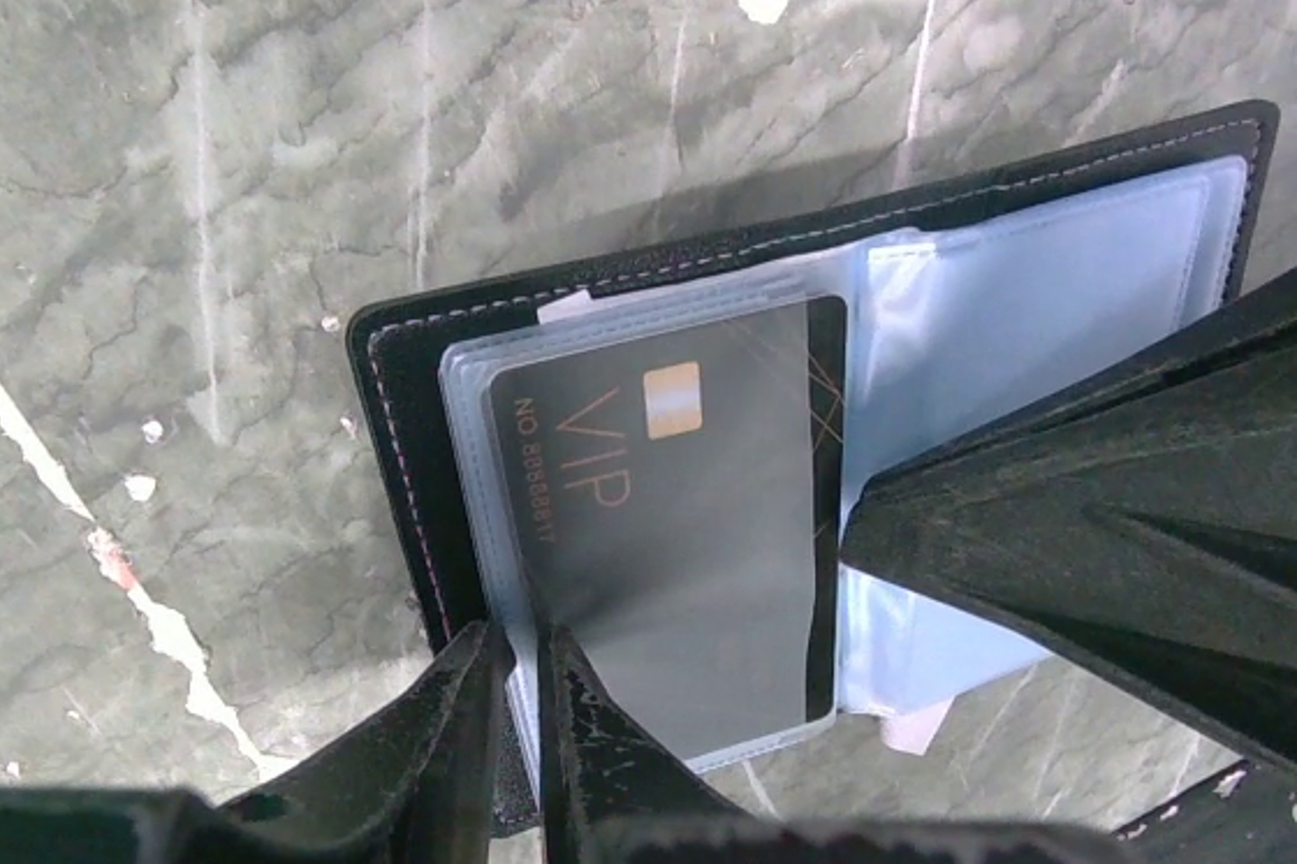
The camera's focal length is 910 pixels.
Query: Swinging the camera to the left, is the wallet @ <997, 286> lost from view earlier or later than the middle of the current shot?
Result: Earlier
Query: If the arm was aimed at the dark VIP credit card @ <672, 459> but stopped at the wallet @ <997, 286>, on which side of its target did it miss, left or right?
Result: Right
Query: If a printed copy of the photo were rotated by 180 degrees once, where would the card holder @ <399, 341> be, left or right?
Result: Right
